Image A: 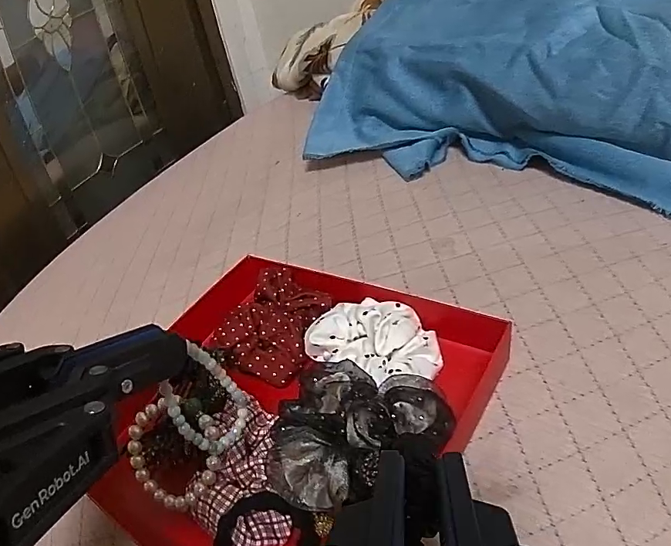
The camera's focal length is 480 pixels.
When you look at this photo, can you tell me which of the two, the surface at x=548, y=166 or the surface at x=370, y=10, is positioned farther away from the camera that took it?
The surface at x=370, y=10.
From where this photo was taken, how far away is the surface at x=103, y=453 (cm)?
About 12.0 cm.
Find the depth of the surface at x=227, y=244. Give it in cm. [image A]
About 51.0 cm.
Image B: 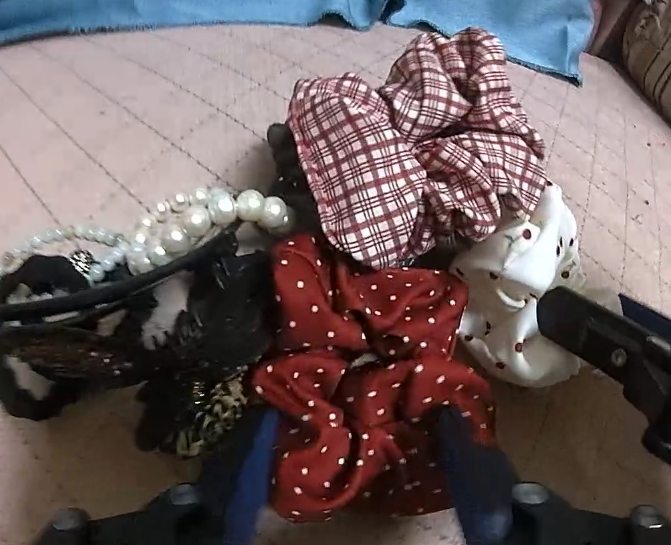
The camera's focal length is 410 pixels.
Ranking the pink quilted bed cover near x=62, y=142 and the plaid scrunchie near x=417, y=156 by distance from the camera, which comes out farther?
The pink quilted bed cover.
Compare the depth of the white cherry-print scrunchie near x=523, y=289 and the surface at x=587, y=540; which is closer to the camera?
The surface at x=587, y=540.
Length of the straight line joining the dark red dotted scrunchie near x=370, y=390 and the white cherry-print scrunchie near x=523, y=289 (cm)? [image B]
About 5.8 cm.
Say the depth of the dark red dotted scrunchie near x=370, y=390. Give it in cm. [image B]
About 11.3 cm.
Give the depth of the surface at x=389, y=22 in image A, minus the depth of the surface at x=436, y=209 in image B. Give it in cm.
52.5 cm.
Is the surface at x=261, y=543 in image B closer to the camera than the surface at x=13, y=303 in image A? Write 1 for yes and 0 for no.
1
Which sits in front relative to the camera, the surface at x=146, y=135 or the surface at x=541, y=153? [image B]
The surface at x=541, y=153.
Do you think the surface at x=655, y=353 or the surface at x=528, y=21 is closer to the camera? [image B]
The surface at x=655, y=353.
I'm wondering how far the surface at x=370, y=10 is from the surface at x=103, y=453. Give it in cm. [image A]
About 78.9 cm.
